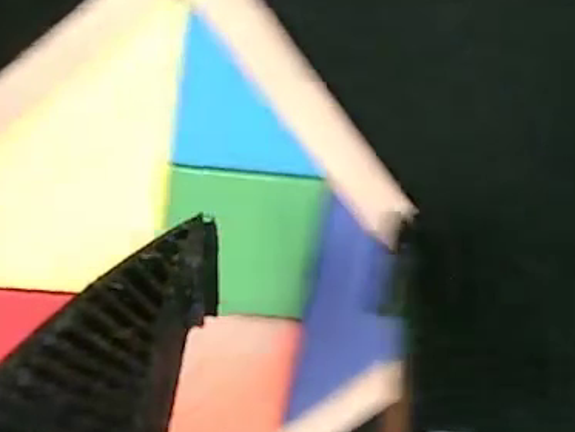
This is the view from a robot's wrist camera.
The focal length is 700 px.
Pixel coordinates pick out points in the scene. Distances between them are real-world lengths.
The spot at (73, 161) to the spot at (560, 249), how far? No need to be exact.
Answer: It's about 13 centimeters.
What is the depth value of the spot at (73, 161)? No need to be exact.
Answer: Around 16 centimeters.
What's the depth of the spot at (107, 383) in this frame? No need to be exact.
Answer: Around 9 centimeters.
